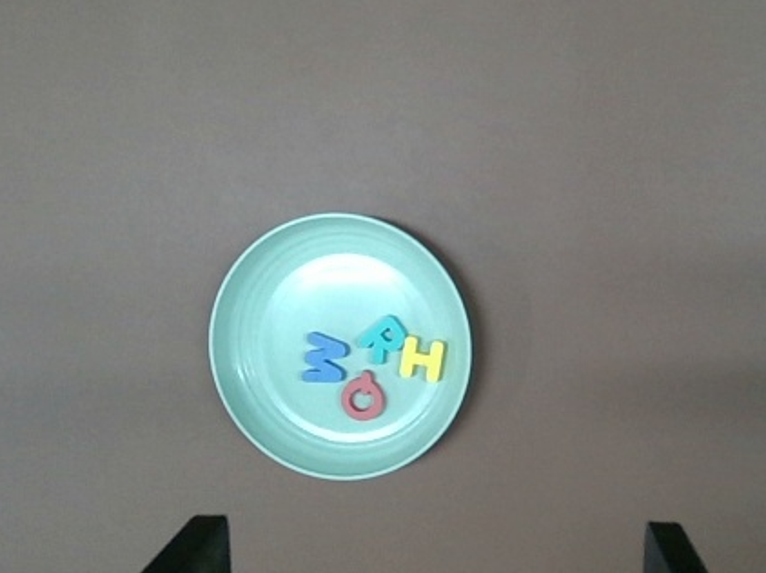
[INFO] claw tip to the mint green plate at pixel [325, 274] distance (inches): 16
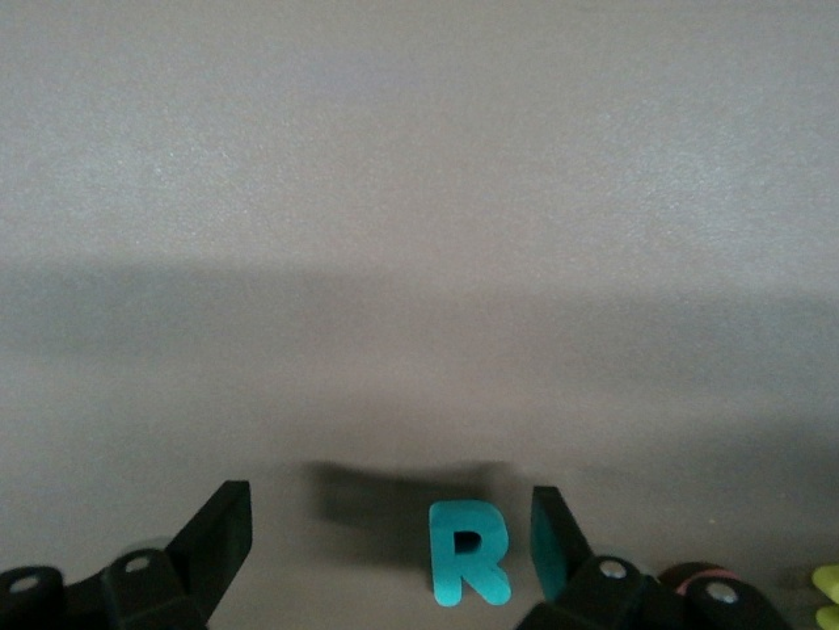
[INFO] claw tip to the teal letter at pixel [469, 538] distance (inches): 1
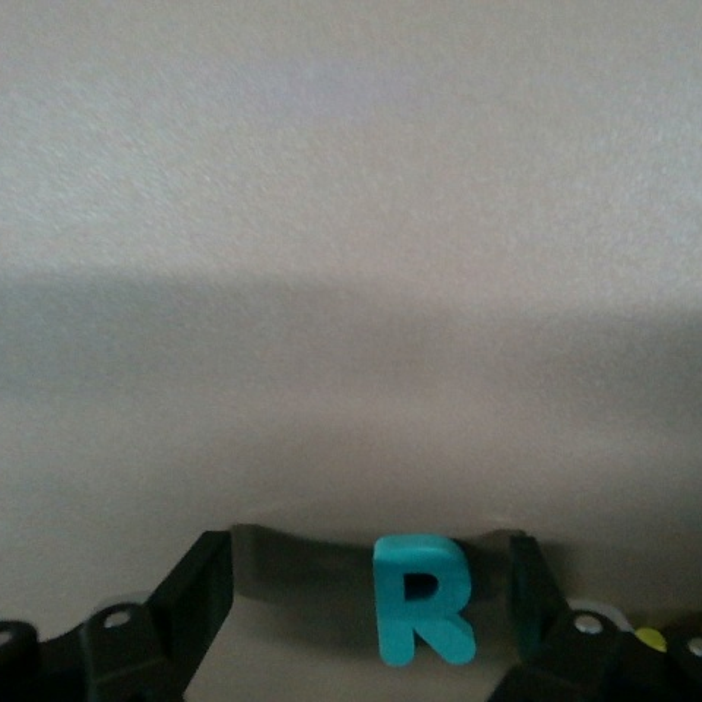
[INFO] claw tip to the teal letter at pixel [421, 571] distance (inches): 1
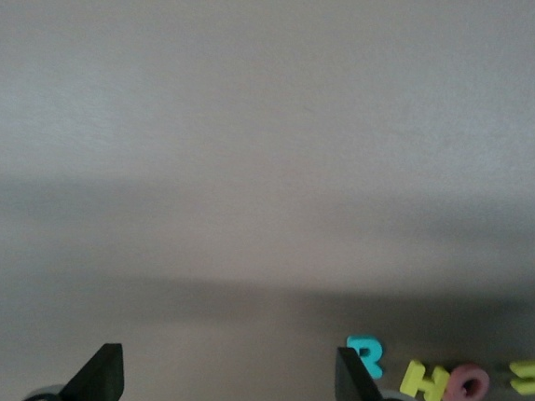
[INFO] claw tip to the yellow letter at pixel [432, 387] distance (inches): 8
